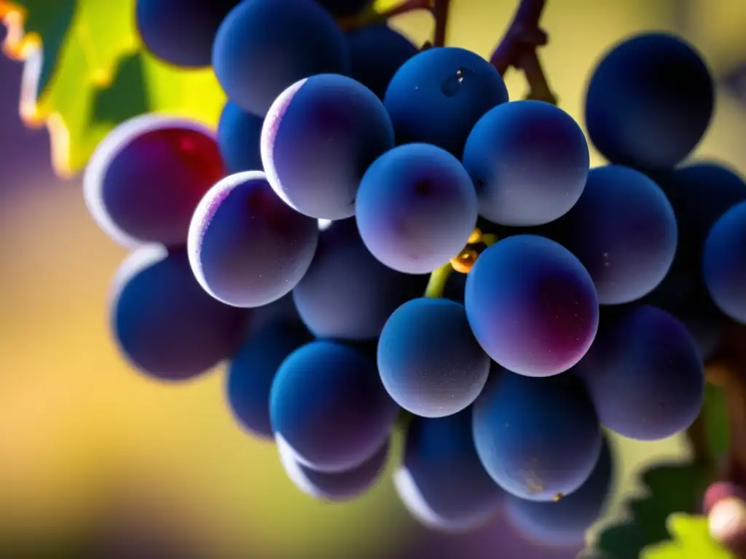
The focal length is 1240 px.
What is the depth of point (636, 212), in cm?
15.3
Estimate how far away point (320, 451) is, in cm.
16.3
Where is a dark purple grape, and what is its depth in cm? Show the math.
Position in the image: (531, 305)
Opposite edges: (497, 242), (567, 369)
Size in pixels = √((567 - 497)² + (369 - 242)²) = 145 px
True size ≈ 1.6 cm
Distance = focal length × true size / size in pixels = 1240 × 1.6 / 145 = 13.7 cm
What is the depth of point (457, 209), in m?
0.137
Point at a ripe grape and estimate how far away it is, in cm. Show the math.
Position in the image: (323, 144)
Opposite edges: (300, 211), (346, 78)
Size in pixels = √((346 - 300)² + (211 - 78)²) = 141 px
True size ≈ 1.6 cm
Distance = focal length × true size / size in pixels = 1240 × 1.6 / 141 = 14.1 cm
